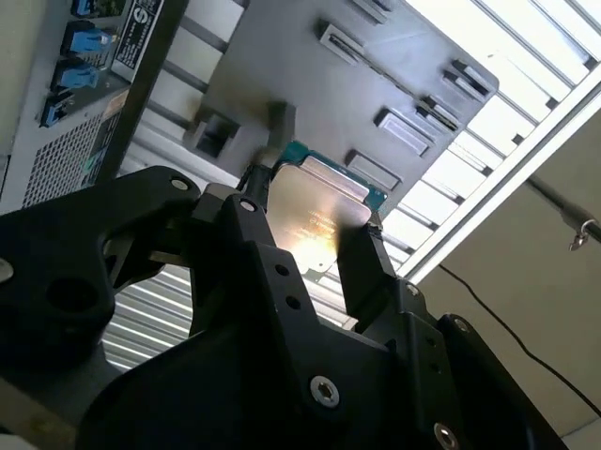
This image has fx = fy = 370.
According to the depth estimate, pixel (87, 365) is 61 millimeters from the camera.
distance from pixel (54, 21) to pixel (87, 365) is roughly 164 millimeters
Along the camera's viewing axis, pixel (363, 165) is 355 millimeters out.
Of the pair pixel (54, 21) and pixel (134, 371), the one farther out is pixel (54, 21).
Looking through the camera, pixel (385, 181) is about 365 millimeters away.
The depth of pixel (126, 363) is 529 millimeters.
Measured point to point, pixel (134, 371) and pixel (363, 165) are 319 millimeters apart.
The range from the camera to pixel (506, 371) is 98 millimeters.
